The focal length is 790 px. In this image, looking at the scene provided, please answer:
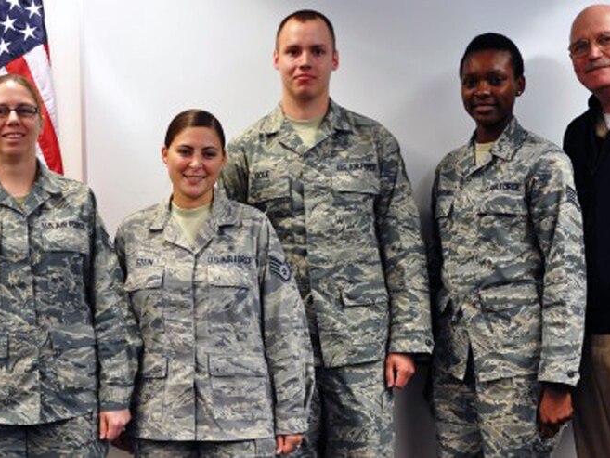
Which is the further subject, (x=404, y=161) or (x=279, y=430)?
(x=404, y=161)

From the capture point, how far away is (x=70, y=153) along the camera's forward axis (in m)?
2.79

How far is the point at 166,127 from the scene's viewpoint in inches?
111

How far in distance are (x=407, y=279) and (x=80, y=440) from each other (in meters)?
1.07

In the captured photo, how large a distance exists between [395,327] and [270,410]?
0.52 metres

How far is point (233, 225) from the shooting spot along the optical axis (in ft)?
7.20

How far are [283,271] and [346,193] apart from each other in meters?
0.38

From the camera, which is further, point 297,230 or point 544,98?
point 544,98

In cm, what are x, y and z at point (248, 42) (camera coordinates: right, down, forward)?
(-20, -67, 283)

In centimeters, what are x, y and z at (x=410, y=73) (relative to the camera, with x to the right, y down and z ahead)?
(38, -56, 288)

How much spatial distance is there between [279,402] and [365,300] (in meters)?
0.46

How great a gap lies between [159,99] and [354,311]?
41.4 inches

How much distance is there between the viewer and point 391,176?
2521 mm

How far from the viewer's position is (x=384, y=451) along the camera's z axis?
241 cm

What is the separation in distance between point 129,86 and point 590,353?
5.79 feet

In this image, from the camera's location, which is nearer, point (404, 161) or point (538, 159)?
point (538, 159)

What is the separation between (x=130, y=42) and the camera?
9.16 feet

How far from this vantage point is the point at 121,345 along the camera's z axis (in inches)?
80.4

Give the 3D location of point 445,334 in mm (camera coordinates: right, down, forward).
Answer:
(444, 336, 2543)

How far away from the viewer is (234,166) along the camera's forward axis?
2.52 m

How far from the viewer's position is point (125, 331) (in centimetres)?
208
